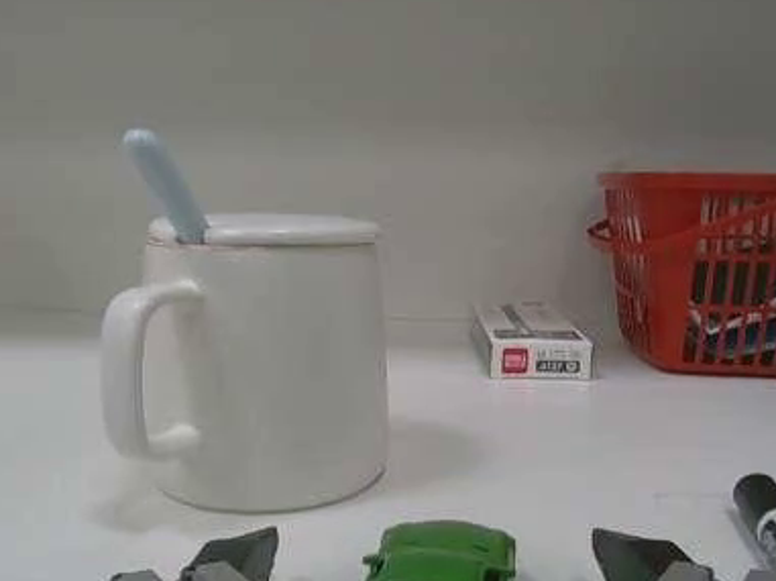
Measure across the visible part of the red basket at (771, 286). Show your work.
Physical span: about 11.4 cm
Endpoints: (770, 375), (774, 175)
Span in the image = sqrt((774 - 770)^2 + (375 - 175)^2) = 200 px
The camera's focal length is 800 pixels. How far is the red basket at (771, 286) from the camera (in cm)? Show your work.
Depth = focal length * physical span / span in the image = 800 * 11.4 / 200 = 45.6 cm
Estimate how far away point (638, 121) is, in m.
0.579
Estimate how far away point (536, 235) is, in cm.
60.5
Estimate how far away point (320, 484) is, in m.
0.278
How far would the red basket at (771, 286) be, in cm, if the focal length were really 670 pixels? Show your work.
Depth = focal length * physical span / span in the image = 670 * 11.4 / 200 = 38.2 cm
